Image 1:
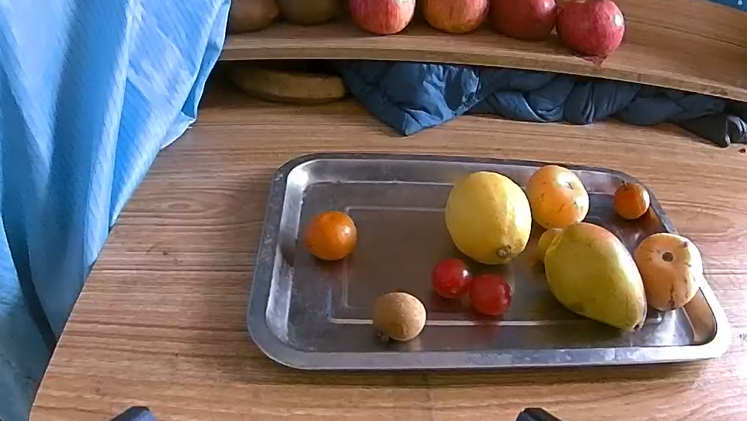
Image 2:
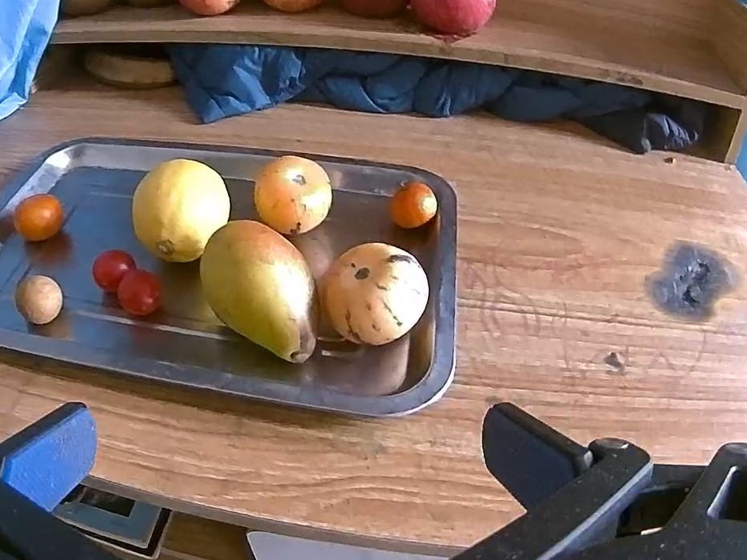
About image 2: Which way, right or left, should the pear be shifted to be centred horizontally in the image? Right.
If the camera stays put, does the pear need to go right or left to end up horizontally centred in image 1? Left.
